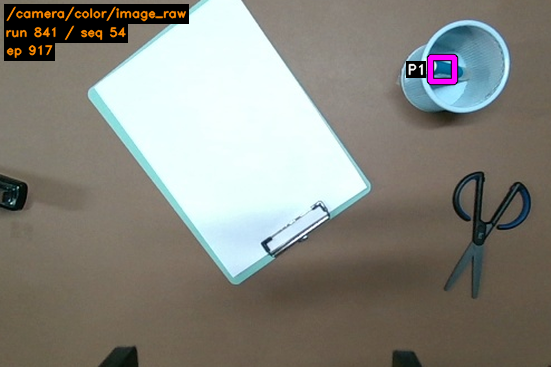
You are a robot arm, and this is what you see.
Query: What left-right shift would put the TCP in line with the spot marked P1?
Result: right by 16.6 cm
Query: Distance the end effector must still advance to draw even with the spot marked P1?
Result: 30.6 cm
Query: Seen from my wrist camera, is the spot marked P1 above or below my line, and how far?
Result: up by 16.6 cm
